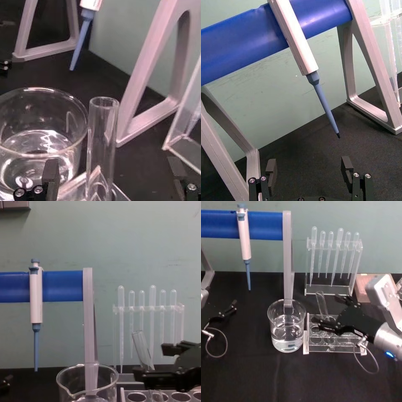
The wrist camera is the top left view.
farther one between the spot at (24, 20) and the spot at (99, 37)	the spot at (99, 37)
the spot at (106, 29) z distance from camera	39.1 inches
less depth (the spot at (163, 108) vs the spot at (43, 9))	the spot at (163, 108)
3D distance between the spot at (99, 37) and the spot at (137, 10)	8.9 inches
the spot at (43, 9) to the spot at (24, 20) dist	16.7 inches
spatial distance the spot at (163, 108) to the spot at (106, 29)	23.6 inches
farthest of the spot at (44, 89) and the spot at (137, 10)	the spot at (137, 10)
